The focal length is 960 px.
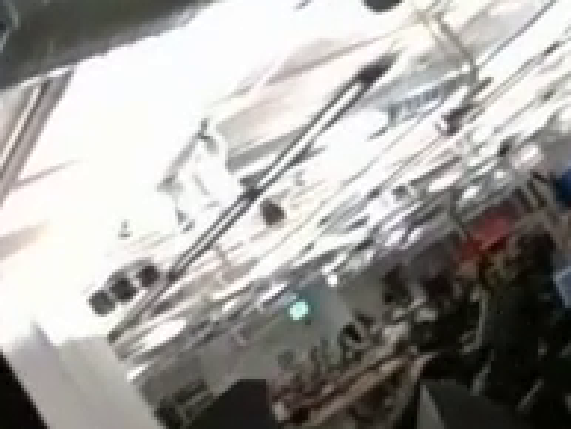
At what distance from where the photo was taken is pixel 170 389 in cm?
535.2

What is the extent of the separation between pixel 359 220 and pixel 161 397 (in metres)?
1.51

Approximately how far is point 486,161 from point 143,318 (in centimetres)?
214.6

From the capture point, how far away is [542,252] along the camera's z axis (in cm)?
545.3

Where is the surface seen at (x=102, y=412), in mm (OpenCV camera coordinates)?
(-989, 1070, 5103)

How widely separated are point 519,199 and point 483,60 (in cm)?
81.7

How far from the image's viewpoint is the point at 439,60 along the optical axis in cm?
546.1

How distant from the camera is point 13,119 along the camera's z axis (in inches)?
155.04

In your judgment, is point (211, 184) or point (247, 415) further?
point (211, 184)

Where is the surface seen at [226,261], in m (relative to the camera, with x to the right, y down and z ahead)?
(-0.343, 0.278, 5.518)

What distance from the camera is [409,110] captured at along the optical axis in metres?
5.52

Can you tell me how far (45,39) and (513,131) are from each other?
3166 millimetres

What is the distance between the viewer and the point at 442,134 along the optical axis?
5.52 metres

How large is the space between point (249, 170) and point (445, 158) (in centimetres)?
111.8

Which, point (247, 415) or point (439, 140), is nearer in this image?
point (247, 415)

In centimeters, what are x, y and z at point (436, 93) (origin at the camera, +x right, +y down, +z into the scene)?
(85.1, -68.0, 549.4)

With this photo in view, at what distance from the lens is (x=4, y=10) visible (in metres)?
2.85

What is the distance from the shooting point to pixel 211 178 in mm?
5525

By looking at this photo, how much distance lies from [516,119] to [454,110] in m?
0.35

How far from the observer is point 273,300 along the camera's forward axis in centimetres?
554.7
